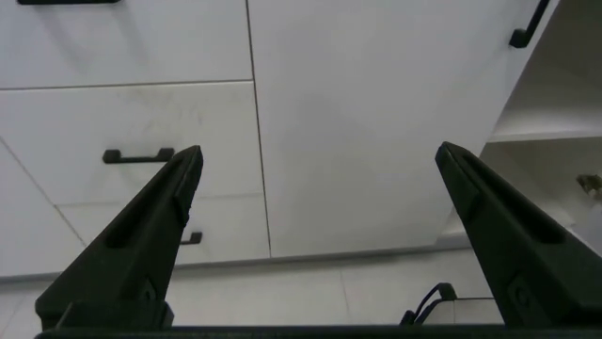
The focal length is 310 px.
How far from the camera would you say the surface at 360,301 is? 0.731m from the camera.
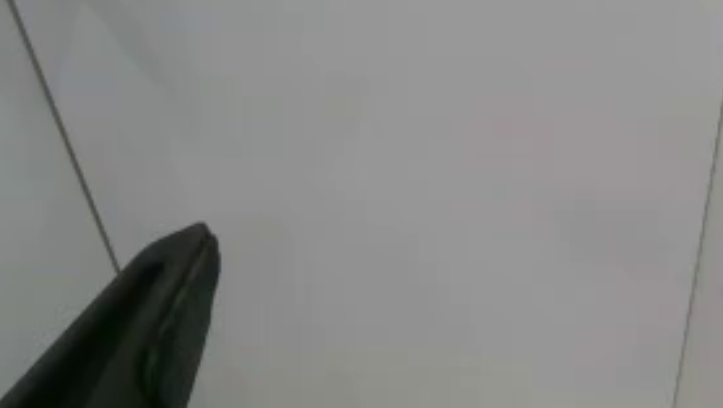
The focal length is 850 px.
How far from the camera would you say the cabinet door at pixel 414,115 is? 0.492m from the camera.
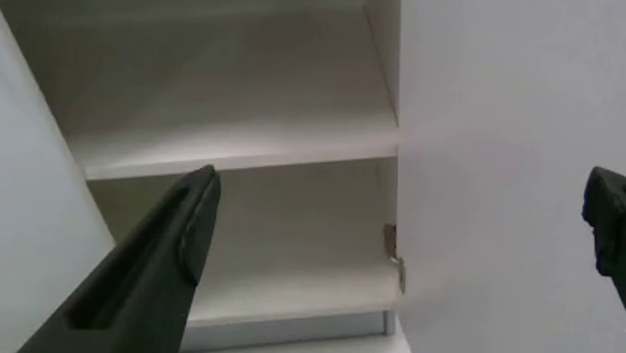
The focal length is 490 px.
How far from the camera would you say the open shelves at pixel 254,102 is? 0.664m from the camera.
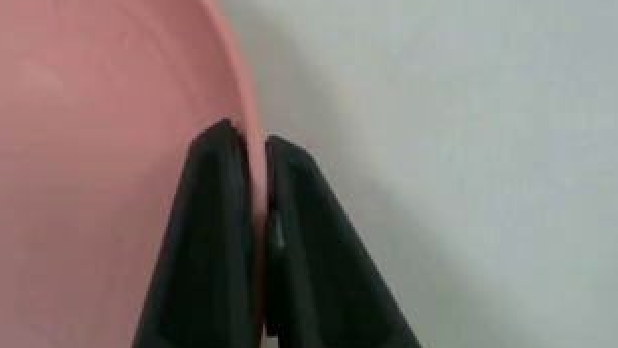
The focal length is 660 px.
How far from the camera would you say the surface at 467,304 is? 0.130m from the camera.
